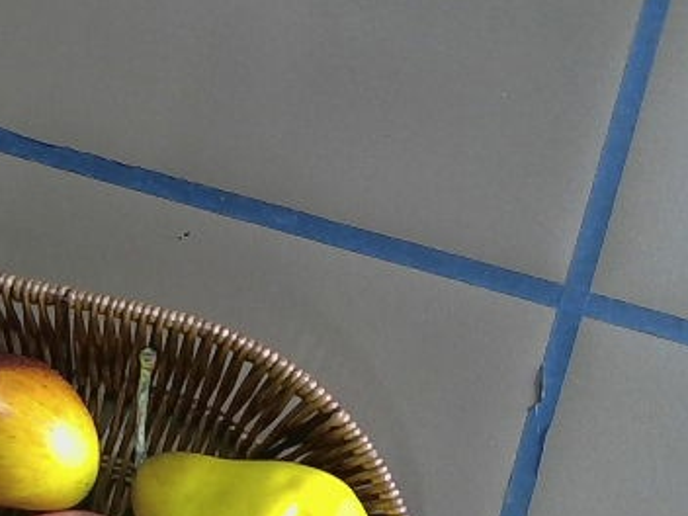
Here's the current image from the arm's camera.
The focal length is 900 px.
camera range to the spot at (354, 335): 371 mm.
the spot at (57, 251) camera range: 365 mm.
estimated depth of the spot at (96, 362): 345 mm.
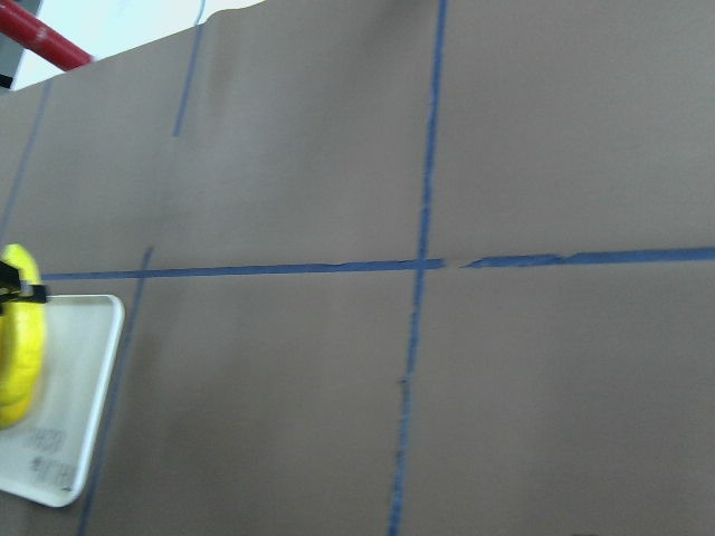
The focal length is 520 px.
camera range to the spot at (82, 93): 916 mm.
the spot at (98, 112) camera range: 868 mm.
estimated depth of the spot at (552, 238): 450 mm.
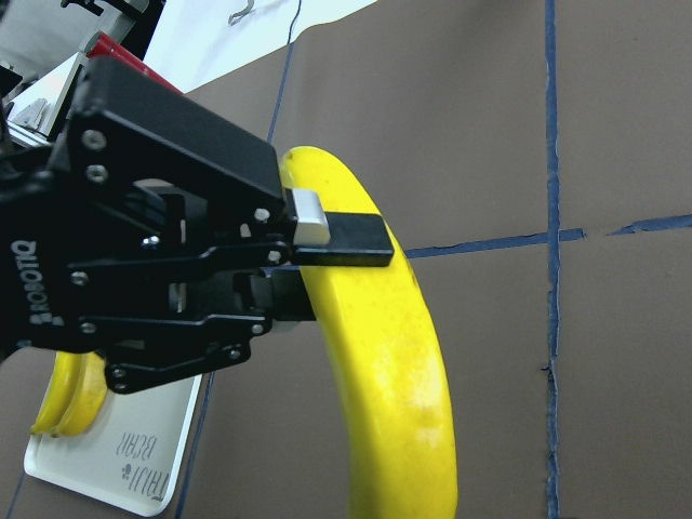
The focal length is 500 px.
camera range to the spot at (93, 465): 681 mm.
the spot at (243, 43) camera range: 1121 mm.
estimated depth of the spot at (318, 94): 704 mm.
